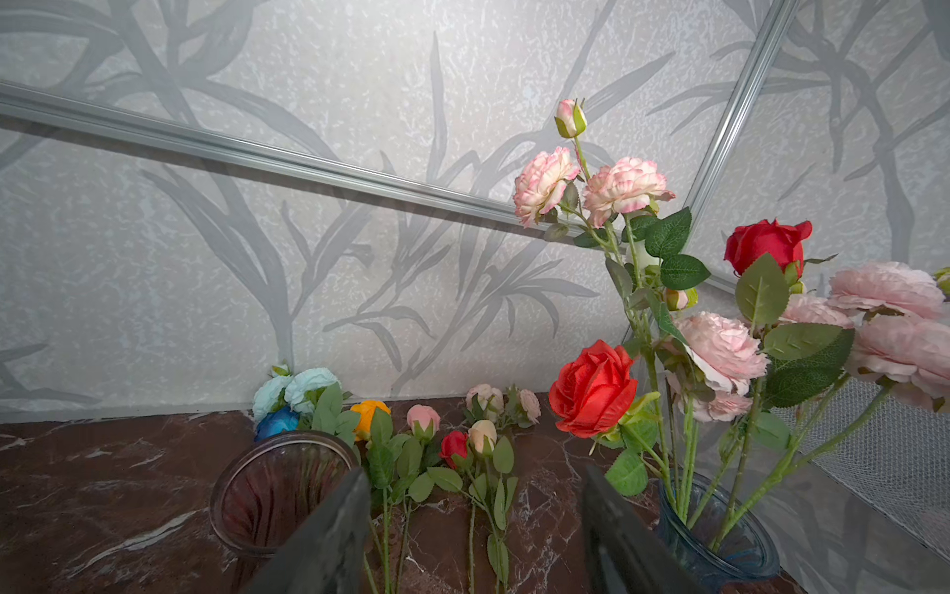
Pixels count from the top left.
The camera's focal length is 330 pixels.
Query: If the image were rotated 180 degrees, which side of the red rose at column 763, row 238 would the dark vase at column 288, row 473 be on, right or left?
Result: right
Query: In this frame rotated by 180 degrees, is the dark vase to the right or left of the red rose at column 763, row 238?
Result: right
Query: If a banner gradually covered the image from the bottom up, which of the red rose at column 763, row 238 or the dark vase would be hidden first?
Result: the dark vase
